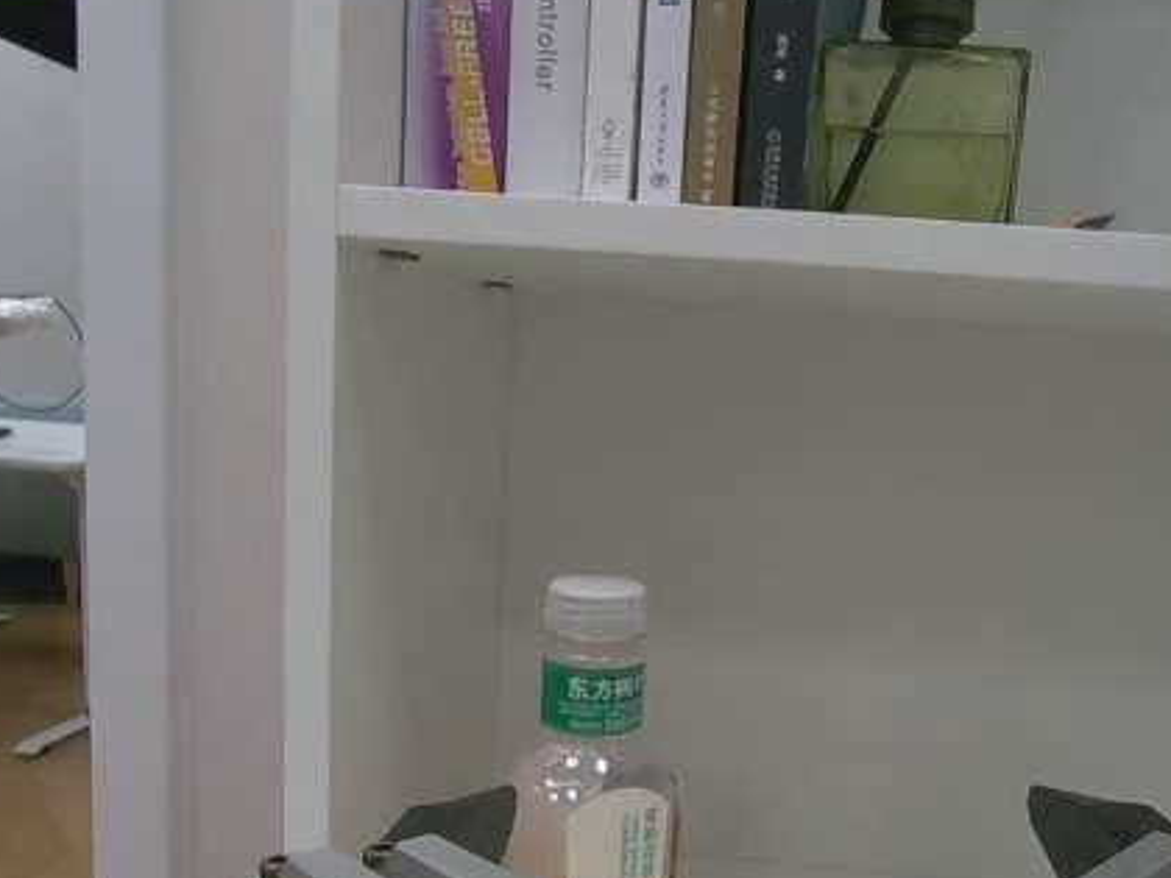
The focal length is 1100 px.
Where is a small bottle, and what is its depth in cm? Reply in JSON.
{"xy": [952, 129], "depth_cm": 47.0}
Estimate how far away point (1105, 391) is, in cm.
60.1
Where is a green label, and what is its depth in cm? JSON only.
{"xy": [586, 701], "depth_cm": 42.3}
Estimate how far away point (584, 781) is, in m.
0.420
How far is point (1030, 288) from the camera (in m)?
0.402
